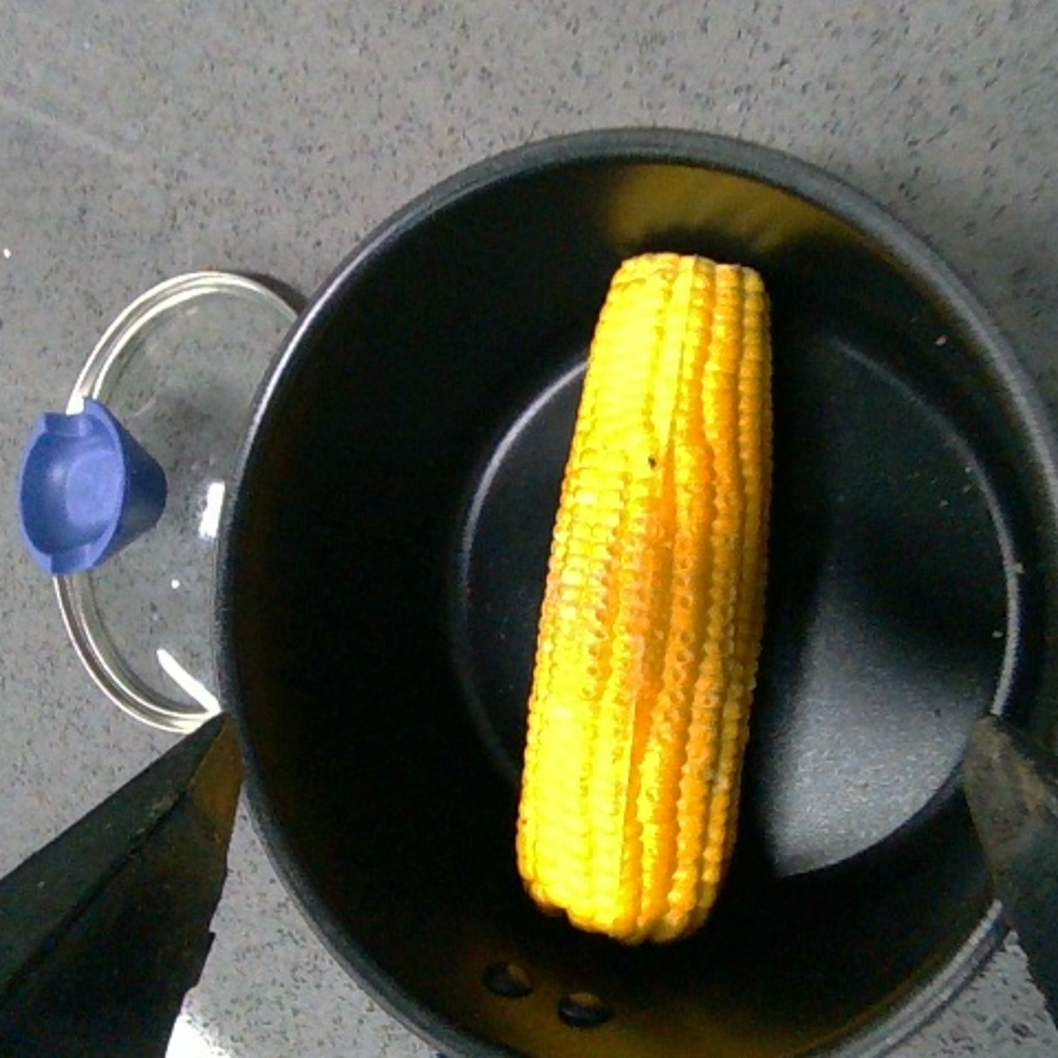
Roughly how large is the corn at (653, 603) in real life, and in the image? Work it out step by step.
Actual span ≈ 14.5 cm
Endpoints: (610, 933), (700, 258)
Span in the image = √((700 - 610)² + (933 - 258)²) = 681 px
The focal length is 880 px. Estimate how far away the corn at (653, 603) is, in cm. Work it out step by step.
Depth = focal length · actual span / span in the image = 880 · 14.5 / 681 = 18.7 cm
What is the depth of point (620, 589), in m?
0.19
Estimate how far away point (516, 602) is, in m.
0.25
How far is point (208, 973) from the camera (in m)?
0.32
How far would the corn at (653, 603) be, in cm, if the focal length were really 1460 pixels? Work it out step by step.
Depth = focal length · actual span / span in the image = 1460 · 14.5 / 681 = 31.1 cm
